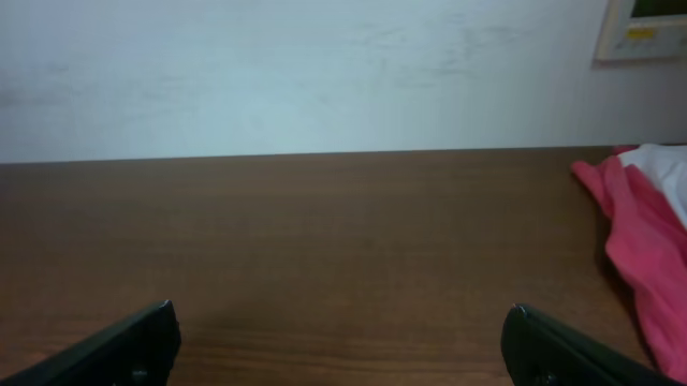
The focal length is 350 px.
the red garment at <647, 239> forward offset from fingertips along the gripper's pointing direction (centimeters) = 23.3
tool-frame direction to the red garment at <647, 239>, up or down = down
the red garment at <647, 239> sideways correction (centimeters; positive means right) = +31.5
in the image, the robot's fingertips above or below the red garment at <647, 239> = below
